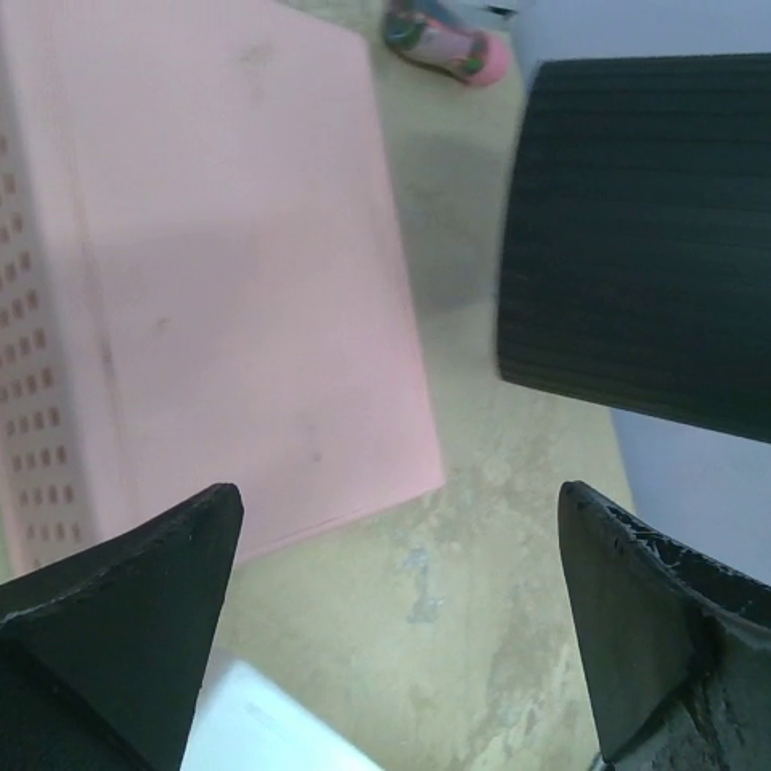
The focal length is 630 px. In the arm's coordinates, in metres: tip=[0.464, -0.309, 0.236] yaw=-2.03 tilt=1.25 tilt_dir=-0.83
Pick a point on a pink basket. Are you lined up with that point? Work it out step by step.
Pink basket: at (187, 304)
Where the gripper would land if lowered straight down: (155, 516)
Offset right in the image ≈ 0.003 m
Offset up in the image ≈ 0.085 m
Image right, in the arm's axes = (cos(yaw), sin(yaw)) = (cos(-2.03), sin(-2.03)) = (-0.443, -0.896)
Image up, in the arm's axes = (-sin(yaw), cos(yaw)) = (0.896, -0.443)
Move = offset right × image right + offset up × image up = 0.003 × (-0.443, -0.896) + 0.085 × (0.896, -0.443) = (0.075, -0.040) m
Target = tip + move = (0.464, -0.309) + (0.075, -0.040) = (0.539, -0.349) m
Length of the move = √(0.075² + (-0.040)²) = 0.085 m
Lined up (within 0.02 m)? 0.085 ≥ 0.02, so no
